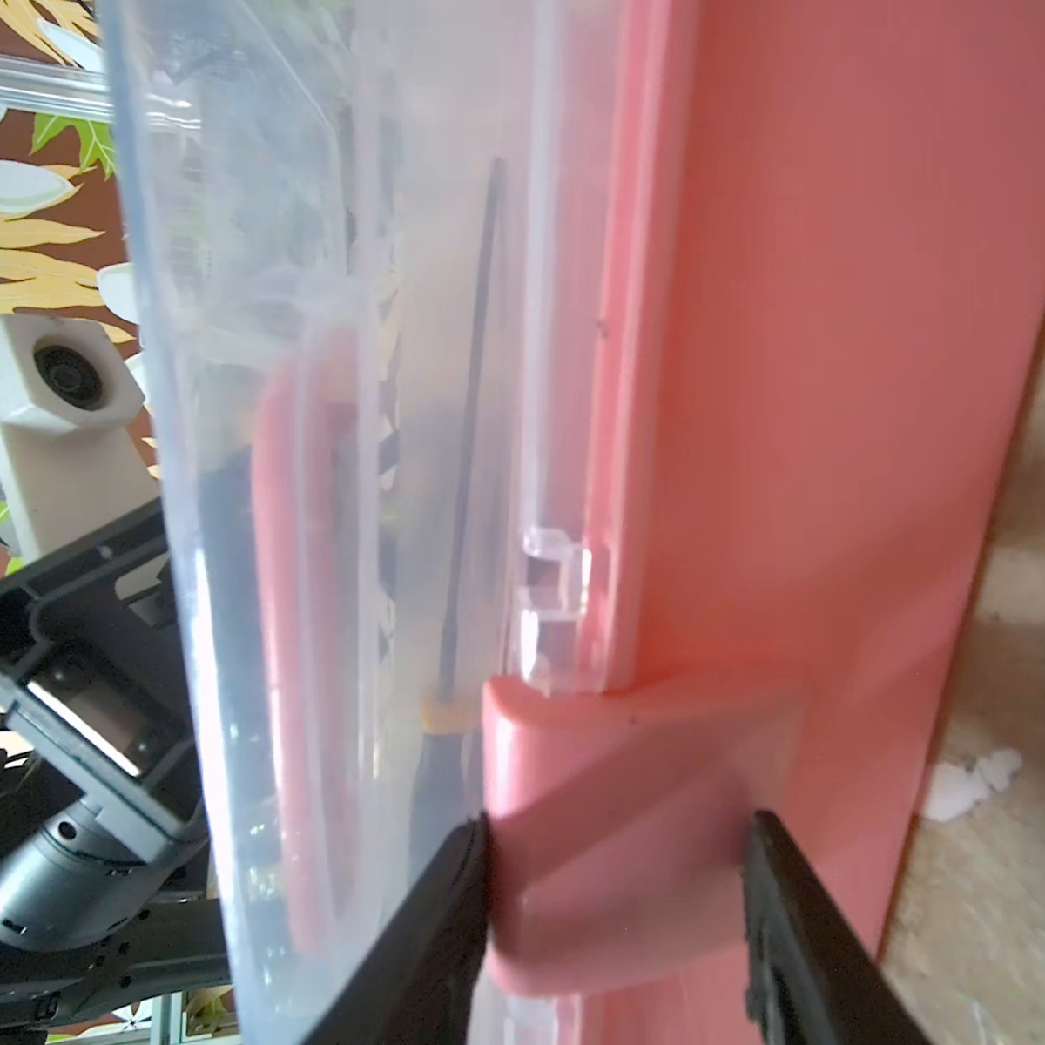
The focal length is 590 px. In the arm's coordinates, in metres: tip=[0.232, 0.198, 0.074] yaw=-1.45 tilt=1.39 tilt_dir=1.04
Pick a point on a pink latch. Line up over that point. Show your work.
Pink latch: at (632, 778)
Where the gripper would land: (853, 836)
Gap right in the picture ≈ 0.015 m, after correcting for the viewing angle (in raw pixels, the point is left of the landing spot)
Gap up in the picture ≈ 0.014 m
Picture right, in the arm's axes = (cos(yaw), sin(yaw)) = (cos(-1.45), sin(-1.45)) = (0.121, -0.993)
Picture up, in the arm's axes = (-sin(yaw), cos(yaw)) = (0.993, 0.121)
Move = gap right × picture right + gap up × picture up = 0.015 × (0.121, -0.993) + 0.014 × (0.993, 0.121) = (0.016, -0.013) m
Target = tip + move = (0.232, 0.198) + (0.016, -0.013) = (0.248, 0.185) m
Length of the move = √(0.016² + (-0.013)²) = 0.021 m
Lined up already (within 0.02 m)? 0.021 ≥ 0.02, so no
